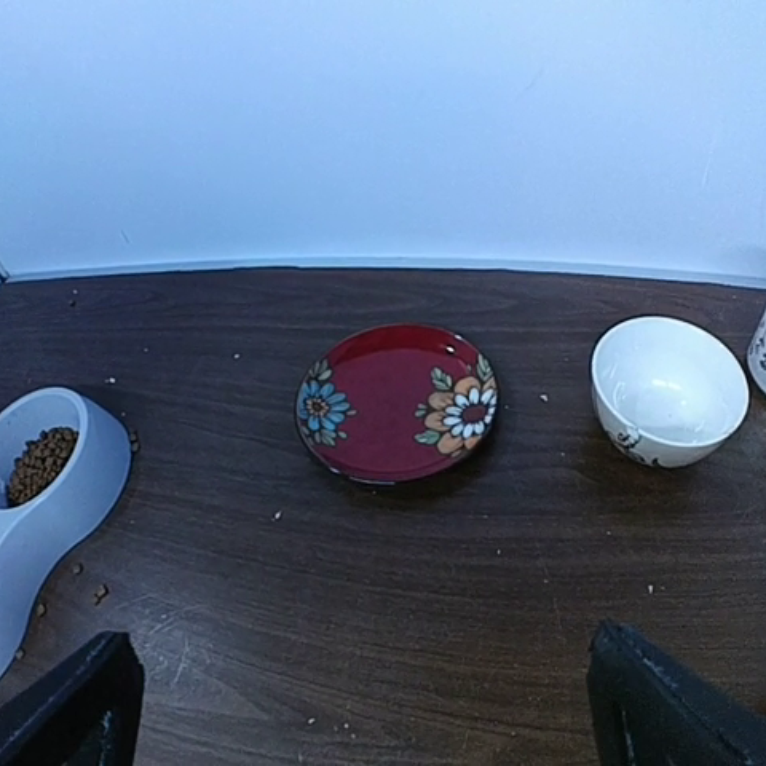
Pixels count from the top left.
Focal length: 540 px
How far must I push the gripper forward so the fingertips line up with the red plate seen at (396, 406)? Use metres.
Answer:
0.319 meters
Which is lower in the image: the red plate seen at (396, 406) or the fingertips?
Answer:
the fingertips
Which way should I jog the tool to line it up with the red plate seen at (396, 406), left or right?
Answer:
right
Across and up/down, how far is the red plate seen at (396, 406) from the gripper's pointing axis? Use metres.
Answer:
right: 0.029 meters, then down: 0.103 meters
